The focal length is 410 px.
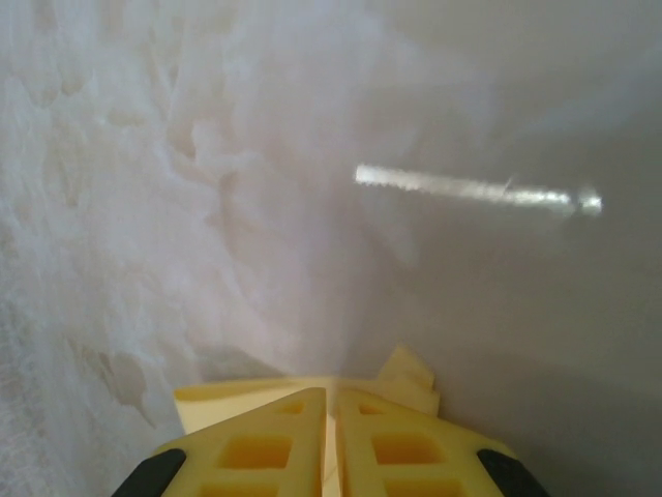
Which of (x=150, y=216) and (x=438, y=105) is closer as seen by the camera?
(x=438, y=105)

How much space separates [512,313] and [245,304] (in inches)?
2.65

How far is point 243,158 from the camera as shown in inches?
3.89

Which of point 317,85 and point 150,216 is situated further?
point 150,216

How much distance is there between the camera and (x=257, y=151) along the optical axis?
0.096m

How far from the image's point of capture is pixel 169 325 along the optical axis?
0.445ft

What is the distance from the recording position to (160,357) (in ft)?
0.470

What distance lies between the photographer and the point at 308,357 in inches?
3.83

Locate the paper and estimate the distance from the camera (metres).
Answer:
[222, 402], 0.117 metres

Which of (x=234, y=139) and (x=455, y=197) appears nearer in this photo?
(x=455, y=197)

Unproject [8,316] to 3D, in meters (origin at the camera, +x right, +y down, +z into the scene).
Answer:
(-0.210, 0.041, 0.261)

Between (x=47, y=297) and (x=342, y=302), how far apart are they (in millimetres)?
191

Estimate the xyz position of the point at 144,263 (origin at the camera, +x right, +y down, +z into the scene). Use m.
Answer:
(-0.064, 0.004, 0.138)

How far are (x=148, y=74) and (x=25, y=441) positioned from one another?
31.2cm

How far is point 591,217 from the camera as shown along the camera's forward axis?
0.058 m

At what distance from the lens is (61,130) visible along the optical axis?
160 millimetres

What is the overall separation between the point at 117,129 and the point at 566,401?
0.470 feet

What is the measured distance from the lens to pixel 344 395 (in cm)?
8.5
